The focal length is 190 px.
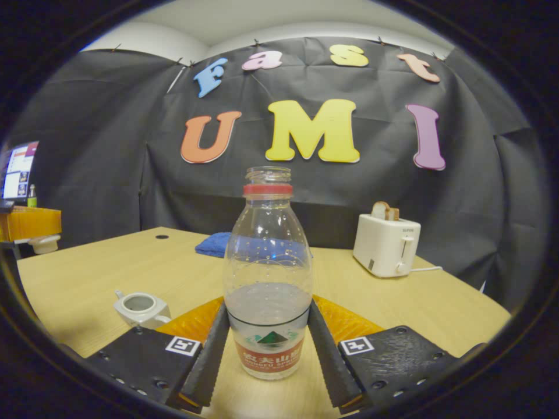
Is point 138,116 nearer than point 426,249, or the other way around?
point 426,249

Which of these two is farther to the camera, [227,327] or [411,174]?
[411,174]

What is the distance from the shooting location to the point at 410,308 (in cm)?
24.2

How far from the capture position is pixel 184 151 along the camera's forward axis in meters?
0.834

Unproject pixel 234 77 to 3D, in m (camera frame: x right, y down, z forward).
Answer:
(-0.239, -0.843, 0.773)

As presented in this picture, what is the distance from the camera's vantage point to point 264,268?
0.100 metres

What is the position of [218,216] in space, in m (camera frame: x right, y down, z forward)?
(-0.259, 0.032, 0.767)

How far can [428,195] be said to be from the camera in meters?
0.506

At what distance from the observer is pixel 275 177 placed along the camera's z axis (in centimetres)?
11.0

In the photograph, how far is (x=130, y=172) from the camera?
85.1 centimetres

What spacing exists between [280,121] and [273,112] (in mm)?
69

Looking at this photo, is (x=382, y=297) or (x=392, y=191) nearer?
(x=382, y=297)

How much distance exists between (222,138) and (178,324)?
0.845 metres

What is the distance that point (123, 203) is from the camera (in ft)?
2.715

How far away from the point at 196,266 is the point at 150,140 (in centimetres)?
107.8

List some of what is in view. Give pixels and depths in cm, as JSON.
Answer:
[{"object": "table", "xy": [130, 262], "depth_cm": 35.7}]

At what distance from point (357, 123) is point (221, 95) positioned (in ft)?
2.327

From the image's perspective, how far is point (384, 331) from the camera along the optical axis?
0.213 feet
